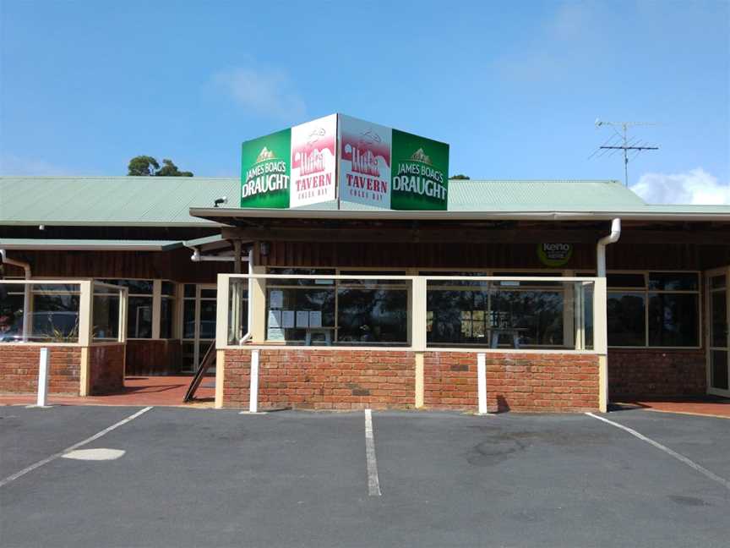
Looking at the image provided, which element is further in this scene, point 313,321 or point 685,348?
point 685,348

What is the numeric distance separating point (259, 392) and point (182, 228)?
26.5 feet

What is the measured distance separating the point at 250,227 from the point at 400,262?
3147mm

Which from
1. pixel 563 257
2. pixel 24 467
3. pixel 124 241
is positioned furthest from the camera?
pixel 124 241

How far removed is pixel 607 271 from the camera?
14273 millimetres

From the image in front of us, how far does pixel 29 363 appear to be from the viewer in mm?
12102

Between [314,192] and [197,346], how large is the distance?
532 centimetres

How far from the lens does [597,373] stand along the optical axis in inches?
417

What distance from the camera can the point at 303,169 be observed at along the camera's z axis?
1616cm

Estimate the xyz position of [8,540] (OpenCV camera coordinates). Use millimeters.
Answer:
(-2663, 1988, 5160)

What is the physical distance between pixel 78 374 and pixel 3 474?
209 inches

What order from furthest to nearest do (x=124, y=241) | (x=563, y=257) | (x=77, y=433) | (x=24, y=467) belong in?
(x=124, y=241) > (x=563, y=257) > (x=77, y=433) > (x=24, y=467)

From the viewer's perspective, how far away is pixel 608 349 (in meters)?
14.1

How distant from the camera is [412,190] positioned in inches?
666

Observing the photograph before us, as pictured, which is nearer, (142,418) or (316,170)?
(142,418)

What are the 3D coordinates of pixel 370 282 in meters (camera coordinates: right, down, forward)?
(0.09, 0.13, 11.26)

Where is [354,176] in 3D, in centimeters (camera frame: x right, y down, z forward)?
(-24, -224, 1588)

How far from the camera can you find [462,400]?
10508 mm

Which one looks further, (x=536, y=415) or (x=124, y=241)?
(x=124, y=241)

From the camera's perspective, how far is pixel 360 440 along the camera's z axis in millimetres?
8430

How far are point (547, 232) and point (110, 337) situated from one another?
336 inches

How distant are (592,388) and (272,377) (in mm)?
4906

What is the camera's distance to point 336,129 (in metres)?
15.6
